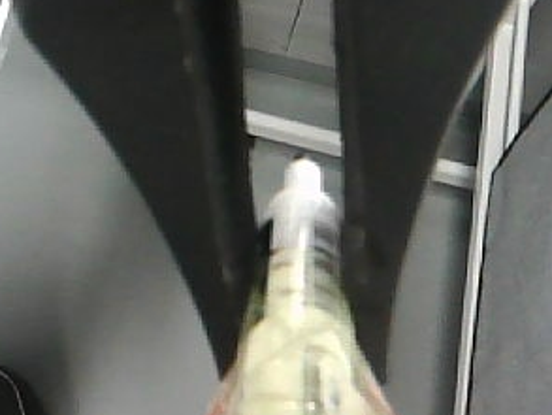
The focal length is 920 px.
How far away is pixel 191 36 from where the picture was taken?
10.5cm

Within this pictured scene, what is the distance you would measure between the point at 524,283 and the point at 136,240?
645 millimetres

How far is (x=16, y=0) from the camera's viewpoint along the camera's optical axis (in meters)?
0.103

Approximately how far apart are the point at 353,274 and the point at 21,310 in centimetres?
104.4

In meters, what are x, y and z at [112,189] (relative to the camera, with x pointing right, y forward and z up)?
(-0.212, 1.205, 0.023)

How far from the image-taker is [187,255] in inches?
4.89

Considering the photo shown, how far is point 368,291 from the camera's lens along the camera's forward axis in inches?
4.99

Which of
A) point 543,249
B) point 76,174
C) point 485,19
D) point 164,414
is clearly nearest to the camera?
point 485,19

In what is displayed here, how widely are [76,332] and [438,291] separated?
46.5cm

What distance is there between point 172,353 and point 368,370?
3.343 ft

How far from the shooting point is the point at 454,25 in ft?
0.340

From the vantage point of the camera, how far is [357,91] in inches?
4.33

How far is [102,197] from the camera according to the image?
1197 mm

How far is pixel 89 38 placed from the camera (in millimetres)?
105

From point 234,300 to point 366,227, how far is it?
0.022m

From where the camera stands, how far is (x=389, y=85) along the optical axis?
0.358 ft

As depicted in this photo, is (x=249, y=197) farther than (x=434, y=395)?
No

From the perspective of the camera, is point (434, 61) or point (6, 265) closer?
point (434, 61)

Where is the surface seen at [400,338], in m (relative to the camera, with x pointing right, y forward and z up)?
(0.159, 1.165, -0.167)

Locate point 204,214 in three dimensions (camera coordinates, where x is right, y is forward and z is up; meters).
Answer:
(-0.009, 0.120, -0.001)

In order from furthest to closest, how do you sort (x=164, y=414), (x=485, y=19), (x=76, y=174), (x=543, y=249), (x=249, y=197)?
(x=76, y=174), (x=164, y=414), (x=543, y=249), (x=249, y=197), (x=485, y=19)

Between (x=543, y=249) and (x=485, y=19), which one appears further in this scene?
(x=543, y=249)

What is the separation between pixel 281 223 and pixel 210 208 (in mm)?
22
